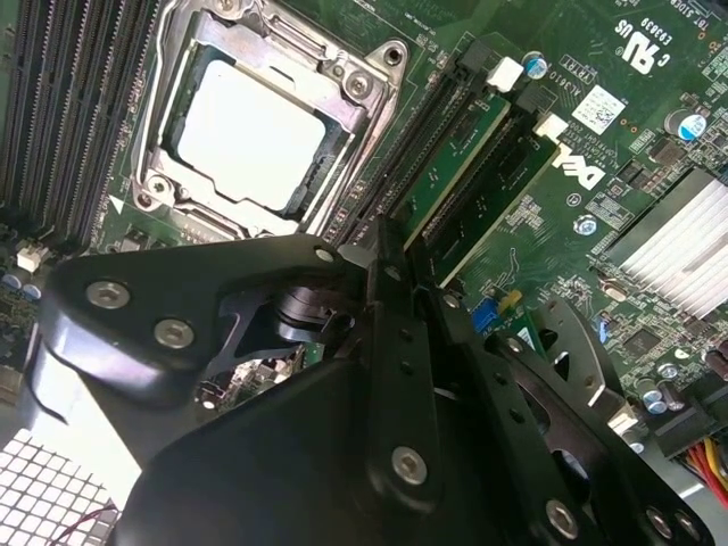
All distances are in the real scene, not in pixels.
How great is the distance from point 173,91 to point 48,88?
4.6 cm

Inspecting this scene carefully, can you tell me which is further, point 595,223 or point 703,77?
point 595,223

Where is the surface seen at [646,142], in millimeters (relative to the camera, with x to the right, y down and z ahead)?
(96, -43, 151)

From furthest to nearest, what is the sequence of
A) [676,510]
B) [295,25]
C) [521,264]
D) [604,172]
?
[521,264]
[604,172]
[295,25]
[676,510]

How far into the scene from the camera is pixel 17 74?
0.503 feet

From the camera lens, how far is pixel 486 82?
0.13 m

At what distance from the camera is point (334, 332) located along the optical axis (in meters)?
0.12

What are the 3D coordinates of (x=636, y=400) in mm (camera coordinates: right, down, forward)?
(129, 62, 211)

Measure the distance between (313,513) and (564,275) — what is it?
152 mm

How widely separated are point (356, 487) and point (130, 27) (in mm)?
153

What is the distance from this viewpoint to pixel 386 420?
71 mm

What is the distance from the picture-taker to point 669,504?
0.09 metres

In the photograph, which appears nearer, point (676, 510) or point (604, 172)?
point (676, 510)

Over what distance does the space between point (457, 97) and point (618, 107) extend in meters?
0.05

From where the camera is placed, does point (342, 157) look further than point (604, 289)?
No

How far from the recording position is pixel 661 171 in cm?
15.4

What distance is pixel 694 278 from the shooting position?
0.16 meters

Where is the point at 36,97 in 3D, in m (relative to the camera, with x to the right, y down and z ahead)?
(-0.115, -0.061, 0.158)

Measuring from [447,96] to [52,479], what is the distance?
22.3cm

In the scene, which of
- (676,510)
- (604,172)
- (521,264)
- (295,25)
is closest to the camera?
(676,510)

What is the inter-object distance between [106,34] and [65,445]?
0.427ft

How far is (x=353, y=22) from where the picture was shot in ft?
0.46

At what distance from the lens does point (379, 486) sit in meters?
0.06
